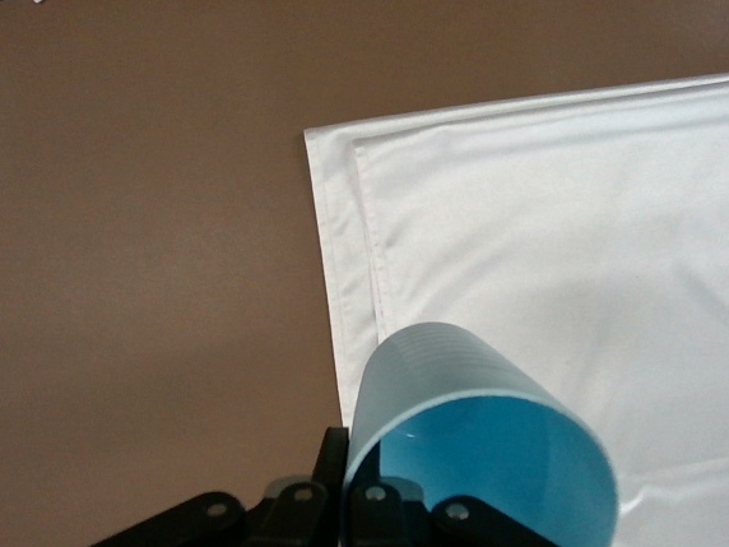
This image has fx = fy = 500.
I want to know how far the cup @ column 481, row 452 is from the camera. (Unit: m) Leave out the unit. 0.192
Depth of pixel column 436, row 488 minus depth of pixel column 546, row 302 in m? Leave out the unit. -0.263
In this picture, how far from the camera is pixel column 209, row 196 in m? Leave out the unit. 0.457
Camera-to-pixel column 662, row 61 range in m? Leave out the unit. 0.442
